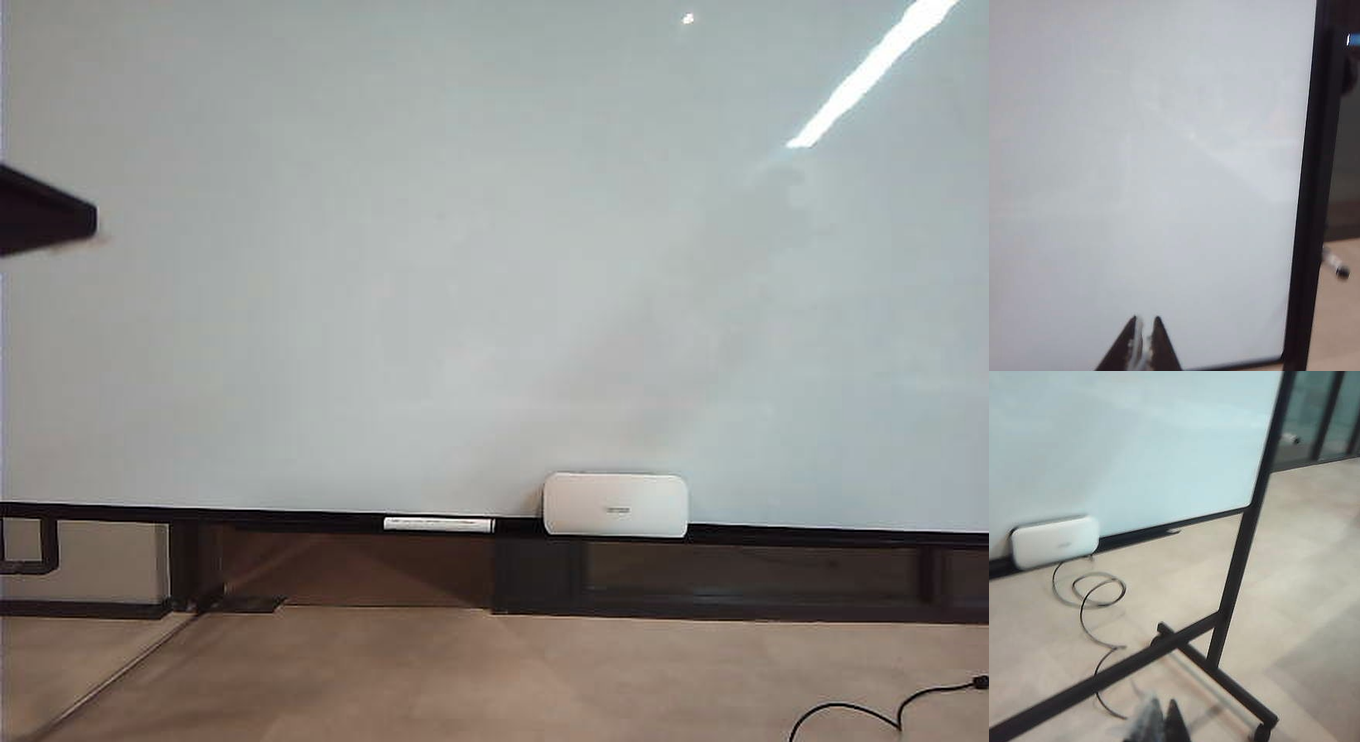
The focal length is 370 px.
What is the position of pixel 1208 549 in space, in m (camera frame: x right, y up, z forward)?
(0.203, 0.042, 2.203)

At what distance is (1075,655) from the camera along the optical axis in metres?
1.335

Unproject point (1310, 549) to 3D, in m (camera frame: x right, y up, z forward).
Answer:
(0.882, 0.046, 2.404)

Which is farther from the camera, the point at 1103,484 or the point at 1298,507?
the point at 1298,507

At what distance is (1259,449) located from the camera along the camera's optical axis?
85.9 centimetres

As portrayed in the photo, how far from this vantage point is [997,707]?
111.9 centimetres

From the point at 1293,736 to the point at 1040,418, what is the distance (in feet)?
3.670

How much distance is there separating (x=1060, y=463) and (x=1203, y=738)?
2.961ft

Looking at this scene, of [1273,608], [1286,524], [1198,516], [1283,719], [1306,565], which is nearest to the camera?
[1198,516]

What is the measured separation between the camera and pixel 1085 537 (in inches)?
23.56

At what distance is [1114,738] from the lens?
1074 millimetres

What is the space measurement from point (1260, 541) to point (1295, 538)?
0.937 ft

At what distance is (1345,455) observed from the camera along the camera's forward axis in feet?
15.046

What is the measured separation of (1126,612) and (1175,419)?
1060 mm

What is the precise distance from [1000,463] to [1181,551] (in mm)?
1659

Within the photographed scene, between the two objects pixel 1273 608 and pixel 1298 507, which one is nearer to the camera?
pixel 1273 608

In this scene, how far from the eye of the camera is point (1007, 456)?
0.498 m

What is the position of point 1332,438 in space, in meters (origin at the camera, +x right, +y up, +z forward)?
(1.863, 1.387, 4.351)

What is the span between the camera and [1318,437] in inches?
165.41

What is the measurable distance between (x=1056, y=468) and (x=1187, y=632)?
1.968 ft

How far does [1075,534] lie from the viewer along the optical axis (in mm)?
584

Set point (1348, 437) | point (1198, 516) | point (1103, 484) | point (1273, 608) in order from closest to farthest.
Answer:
point (1103, 484)
point (1198, 516)
point (1273, 608)
point (1348, 437)
